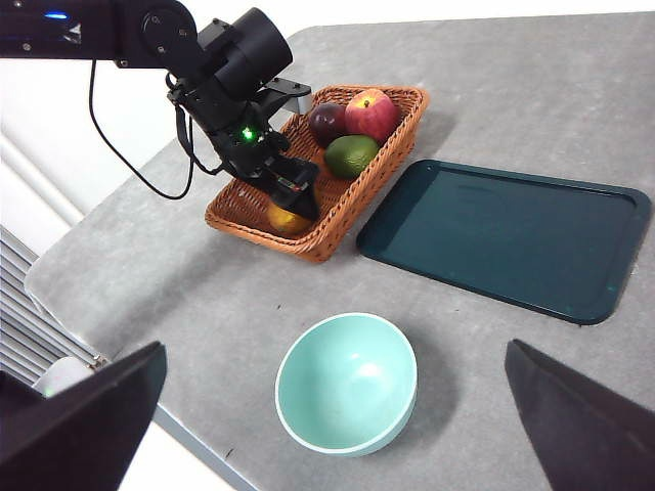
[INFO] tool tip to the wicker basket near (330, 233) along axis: 38 cm.
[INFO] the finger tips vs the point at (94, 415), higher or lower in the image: Higher.
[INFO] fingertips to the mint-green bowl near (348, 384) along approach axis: 24 cm.
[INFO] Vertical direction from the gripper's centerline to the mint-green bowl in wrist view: Down.
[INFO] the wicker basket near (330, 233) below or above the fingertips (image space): Above.
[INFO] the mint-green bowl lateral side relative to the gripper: Right.
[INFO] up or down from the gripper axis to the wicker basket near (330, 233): Down.
